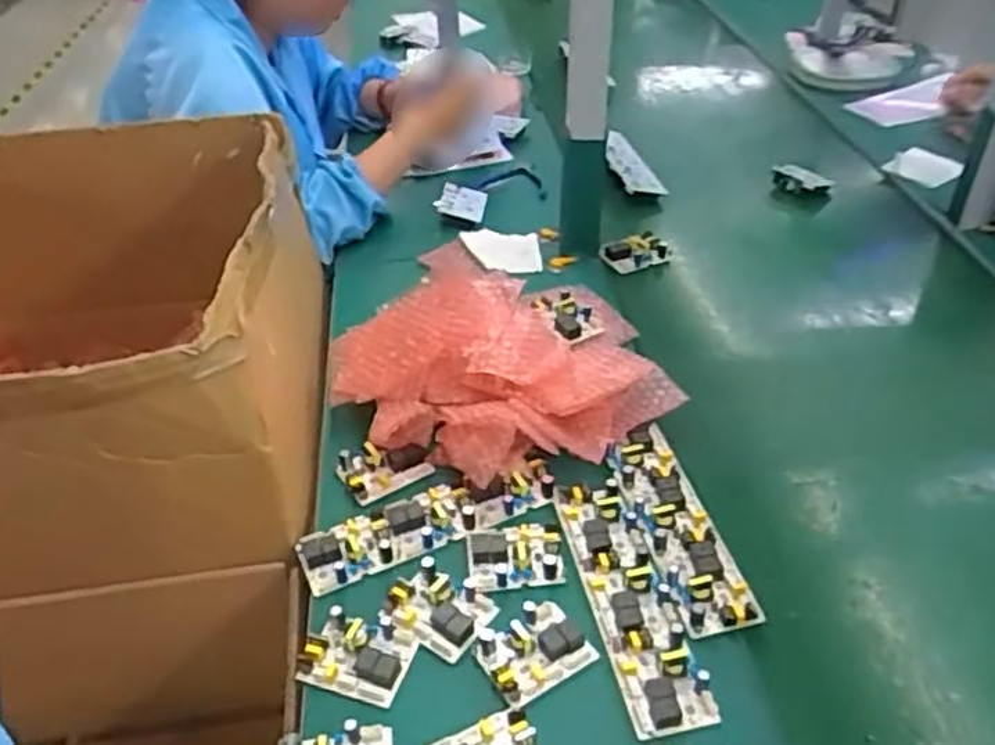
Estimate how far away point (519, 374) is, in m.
0.83
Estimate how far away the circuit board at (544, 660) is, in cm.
66.9
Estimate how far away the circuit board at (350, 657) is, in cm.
67.6
